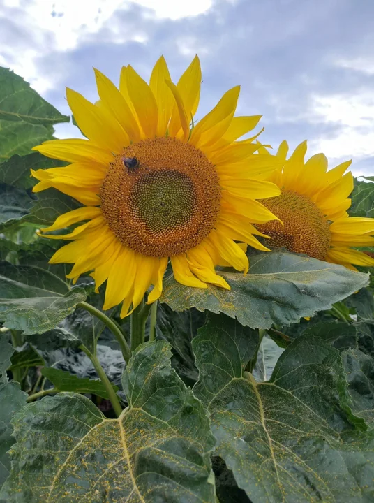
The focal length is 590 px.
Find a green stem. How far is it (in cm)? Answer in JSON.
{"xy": [104, 380], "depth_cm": 59.8}
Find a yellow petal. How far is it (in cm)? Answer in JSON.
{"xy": [187, 95], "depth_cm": 56.2}
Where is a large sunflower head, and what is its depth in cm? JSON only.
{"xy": [158, 186], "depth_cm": 60.0}
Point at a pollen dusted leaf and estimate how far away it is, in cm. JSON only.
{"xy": [270, 290], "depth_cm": 52.3}
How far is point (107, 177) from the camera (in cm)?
58.2
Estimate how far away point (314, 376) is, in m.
0.523
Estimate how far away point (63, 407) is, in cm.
45.6
